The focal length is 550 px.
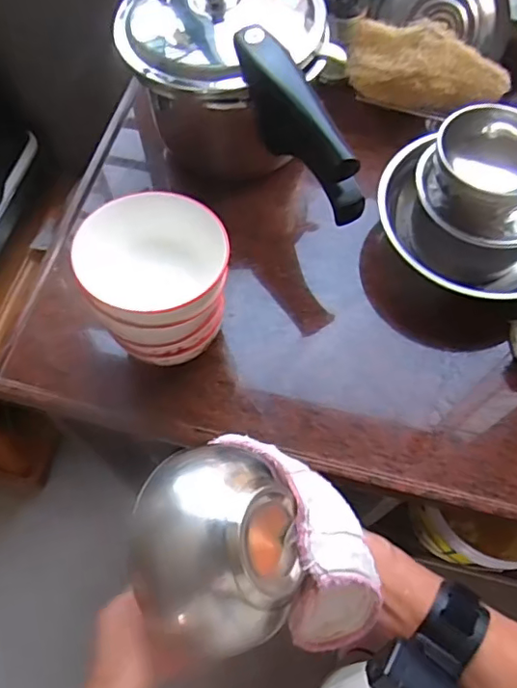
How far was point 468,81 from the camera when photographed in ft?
2.175

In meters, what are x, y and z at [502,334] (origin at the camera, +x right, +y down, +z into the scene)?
(0.271, -0.010, 0.606)

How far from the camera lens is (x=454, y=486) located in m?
0.532

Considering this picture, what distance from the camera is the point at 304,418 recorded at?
56.0 centimetres

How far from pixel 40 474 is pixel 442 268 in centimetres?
106.3

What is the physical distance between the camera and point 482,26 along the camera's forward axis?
688mm

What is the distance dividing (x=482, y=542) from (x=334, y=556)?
3.150 feet

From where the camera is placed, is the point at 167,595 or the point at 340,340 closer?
the point at 167,595

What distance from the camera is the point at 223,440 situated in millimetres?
399

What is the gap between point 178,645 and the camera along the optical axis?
13.07 inches

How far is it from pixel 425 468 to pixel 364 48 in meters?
0.500

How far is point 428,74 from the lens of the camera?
2.170 feet

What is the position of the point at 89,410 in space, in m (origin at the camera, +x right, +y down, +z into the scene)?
(-0.180, 0.071, 0.584)

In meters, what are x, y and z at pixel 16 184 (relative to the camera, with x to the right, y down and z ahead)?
(-0.450, -0.297, 1.033)

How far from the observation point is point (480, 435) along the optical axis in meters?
0.551

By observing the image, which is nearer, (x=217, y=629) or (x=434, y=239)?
(x=217, y=629)

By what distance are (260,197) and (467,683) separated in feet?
1.719

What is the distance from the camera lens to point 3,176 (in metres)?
1.009

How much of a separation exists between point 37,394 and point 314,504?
1.154 feet

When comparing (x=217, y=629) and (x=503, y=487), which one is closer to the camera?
(x=217, y=629)

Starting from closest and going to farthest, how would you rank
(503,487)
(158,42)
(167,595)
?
(167,595) → (503,487) → (158,42)

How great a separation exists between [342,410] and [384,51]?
0.437 meters

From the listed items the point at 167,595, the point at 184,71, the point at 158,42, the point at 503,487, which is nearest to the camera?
the point at 167,595
